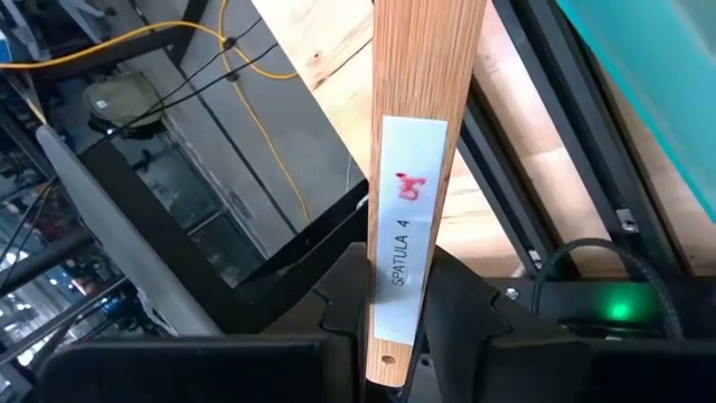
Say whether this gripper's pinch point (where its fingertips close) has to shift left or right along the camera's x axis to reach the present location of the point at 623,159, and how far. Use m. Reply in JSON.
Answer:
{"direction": "right", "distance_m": 0.109}

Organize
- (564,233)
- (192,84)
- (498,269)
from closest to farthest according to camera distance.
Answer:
(564,233), (498,269), (192,84)

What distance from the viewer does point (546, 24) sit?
15.2 cm

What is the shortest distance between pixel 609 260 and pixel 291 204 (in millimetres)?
2236

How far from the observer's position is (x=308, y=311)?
0.217 ft

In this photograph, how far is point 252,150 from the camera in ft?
7.518

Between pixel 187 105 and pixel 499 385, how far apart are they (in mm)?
2842

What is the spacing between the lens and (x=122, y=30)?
94.17 inches

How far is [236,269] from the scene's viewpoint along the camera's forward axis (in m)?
3.206

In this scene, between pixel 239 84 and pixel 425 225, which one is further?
pixel 239 84

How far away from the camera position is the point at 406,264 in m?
0.089

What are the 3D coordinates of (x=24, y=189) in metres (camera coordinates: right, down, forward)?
(-2.237, -0.101, 2.384)

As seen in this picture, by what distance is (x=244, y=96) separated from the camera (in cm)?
199.4

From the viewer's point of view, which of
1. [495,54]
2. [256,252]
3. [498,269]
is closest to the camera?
[495,54]

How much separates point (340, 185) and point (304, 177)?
11.22 inches

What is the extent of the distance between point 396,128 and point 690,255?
0.196m

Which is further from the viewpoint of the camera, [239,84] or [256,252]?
[256,252]

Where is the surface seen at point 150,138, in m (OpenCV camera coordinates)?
(-1.863, -0.592, 3.191)

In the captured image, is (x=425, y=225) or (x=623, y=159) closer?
(x=425, y=225)

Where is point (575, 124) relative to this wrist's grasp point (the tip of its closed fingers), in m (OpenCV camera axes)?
(0.090, -0.056, 0.057)

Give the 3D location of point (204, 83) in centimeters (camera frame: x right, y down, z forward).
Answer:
(-94.9, -73.7, 218.6)

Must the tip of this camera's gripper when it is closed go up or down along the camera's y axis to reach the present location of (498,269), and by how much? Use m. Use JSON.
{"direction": "down", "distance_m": 0.029}

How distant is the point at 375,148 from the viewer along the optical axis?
0.244 ft

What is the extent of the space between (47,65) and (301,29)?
169.3 centimetres

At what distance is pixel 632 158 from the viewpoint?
166mm

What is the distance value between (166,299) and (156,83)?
2593 millimetres

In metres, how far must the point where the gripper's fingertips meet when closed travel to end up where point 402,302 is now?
0.014
